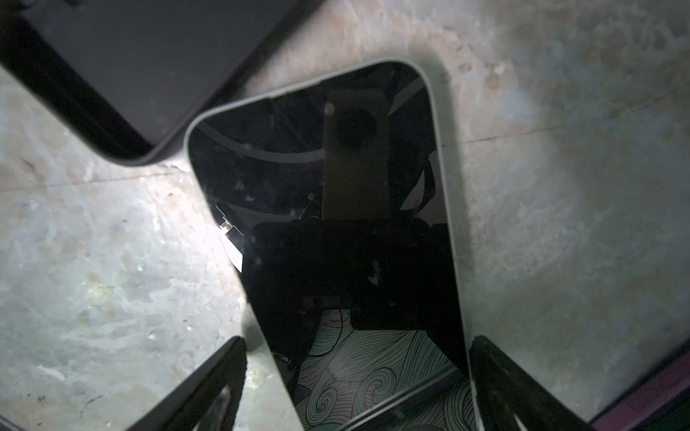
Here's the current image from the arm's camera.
<question>In terms of distance from the camera, does the surface at (x=225, y=156) exceed the surface at (x=147, y=388)?
A) No B) Yes</question>
<answer>A) No</answer>
<question>Estimate the distance between the camera and the surface at (x=346, y=266).
A) 1.9 inches B) 5.5 inches C) 3.3 inches</question>
<answer>C) 3.3 inches</answer>
<question>What's the z-distance of the surface at (x=289, y=366) from the camera?
A) 6.8 inches B) 12.4 inches C) 3.7 inches</question>
<answer>C) 3.7 inches</answer>
<question>Could you work out the distance between the surface at (x=181, y=186) and the surface at (x=346, y=266)?
A) 1.5 inches B) 2.4 inches</question>
<answer>B) 2.4 inches</answer>
<question>How far back from the lens is the surface at (x=490, y=290)?
A) 3.6 inches B) 6.2 inches</question>
<answer>A) 3.6 inches</answer>
<question>Depth of the surface at (x=181, y=186) from the viewer?
A) 4.9 inches B) 3.2 inches C) 2.1 inches</question>
<answer>B) 3.2 inches</answer>
